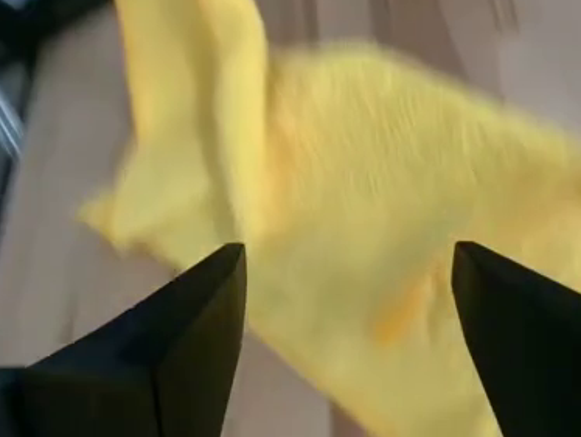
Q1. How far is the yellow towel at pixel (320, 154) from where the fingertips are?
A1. 0.142 m

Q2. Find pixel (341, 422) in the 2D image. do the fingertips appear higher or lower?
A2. higher

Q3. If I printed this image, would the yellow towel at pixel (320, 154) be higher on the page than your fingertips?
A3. yes

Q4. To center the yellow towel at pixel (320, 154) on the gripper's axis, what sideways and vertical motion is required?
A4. left by 0.005 m; down by 0.021 m

